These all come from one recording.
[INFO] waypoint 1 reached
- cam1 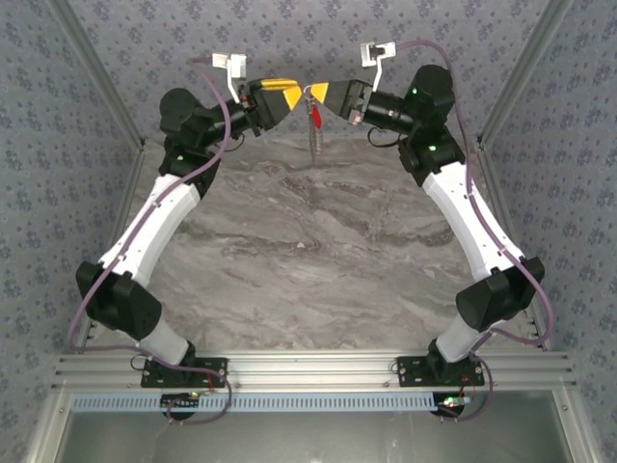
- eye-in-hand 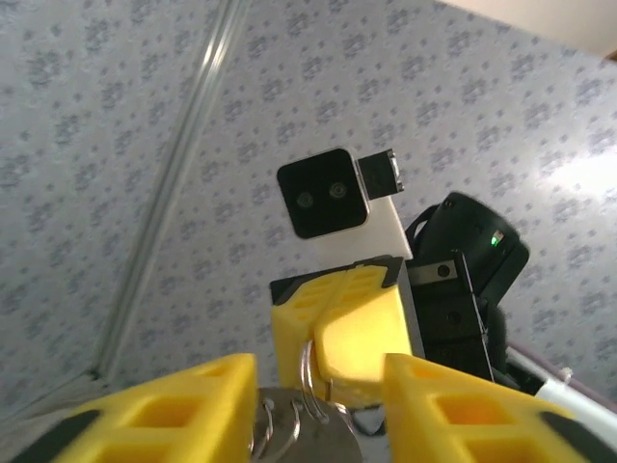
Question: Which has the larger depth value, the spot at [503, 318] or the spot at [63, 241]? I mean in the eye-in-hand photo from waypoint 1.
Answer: The spot at [63, 241].

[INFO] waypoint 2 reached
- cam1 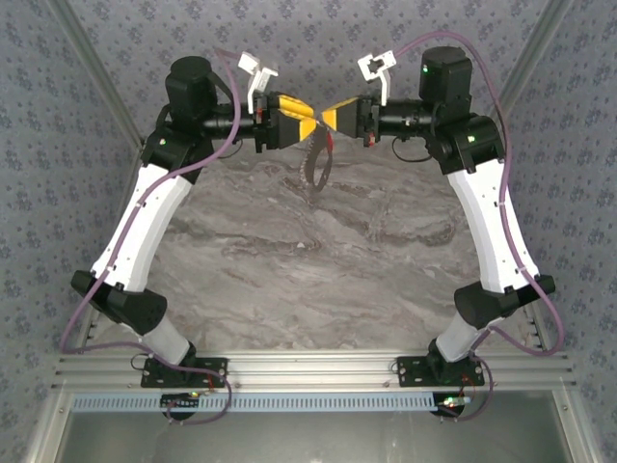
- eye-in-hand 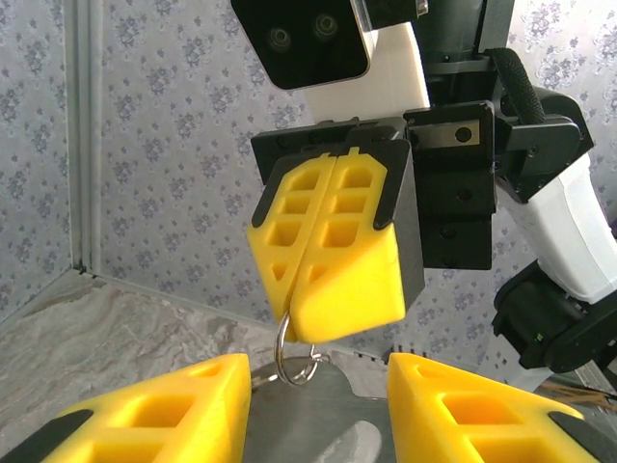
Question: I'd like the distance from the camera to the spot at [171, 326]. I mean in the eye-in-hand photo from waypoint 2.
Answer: 29.2 inches.

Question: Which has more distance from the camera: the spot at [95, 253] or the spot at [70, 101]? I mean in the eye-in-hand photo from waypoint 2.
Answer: The spot at [95, 253].

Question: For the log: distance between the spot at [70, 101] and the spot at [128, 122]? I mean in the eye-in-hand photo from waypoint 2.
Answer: 3.8 inches.

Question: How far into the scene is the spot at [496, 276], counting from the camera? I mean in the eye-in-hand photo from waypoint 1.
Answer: 10.2 inches.

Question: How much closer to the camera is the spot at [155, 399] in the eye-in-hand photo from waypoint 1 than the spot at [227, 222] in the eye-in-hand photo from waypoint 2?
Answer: 28.1 inches.

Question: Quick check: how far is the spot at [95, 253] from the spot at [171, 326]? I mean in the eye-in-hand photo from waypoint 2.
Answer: 10.7 inches.

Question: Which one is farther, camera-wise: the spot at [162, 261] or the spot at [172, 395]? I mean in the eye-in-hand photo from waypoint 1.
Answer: The spot at [162, 261].

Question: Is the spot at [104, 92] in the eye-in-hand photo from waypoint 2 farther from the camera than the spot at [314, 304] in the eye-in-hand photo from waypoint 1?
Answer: Yes.

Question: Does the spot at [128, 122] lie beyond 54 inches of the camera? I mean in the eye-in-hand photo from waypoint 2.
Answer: No.

